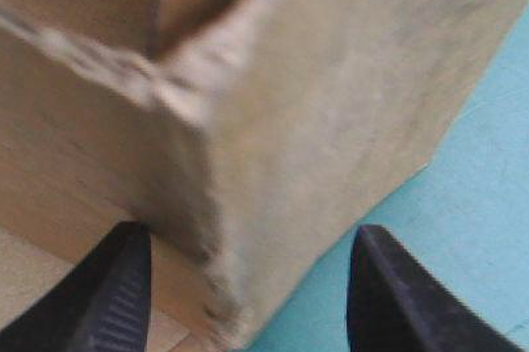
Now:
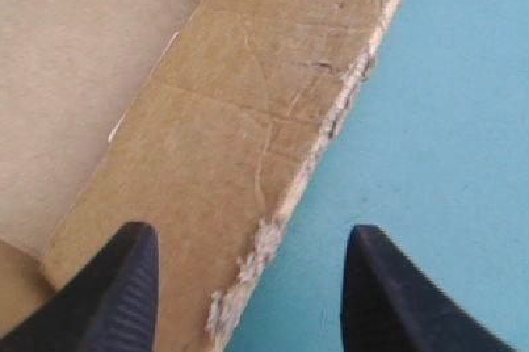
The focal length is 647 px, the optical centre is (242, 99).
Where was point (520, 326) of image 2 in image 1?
out of view
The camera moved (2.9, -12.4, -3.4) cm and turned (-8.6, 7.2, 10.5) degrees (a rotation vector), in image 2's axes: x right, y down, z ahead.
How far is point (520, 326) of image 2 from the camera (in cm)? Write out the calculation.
In image 1: out of view, so can't triangulate
Depth ≈ 29.2 cm
